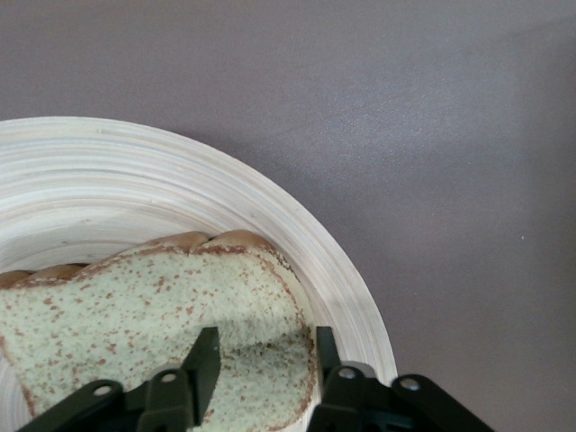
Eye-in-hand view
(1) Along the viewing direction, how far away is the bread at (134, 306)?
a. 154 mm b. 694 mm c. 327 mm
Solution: a
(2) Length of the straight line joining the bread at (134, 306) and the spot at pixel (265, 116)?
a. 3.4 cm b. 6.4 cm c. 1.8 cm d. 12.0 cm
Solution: d
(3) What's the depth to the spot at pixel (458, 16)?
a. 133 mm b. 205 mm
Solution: b
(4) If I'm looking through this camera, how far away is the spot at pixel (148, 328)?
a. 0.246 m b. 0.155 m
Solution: b
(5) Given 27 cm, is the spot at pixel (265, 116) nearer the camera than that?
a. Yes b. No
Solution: a
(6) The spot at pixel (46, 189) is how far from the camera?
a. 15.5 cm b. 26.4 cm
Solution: a
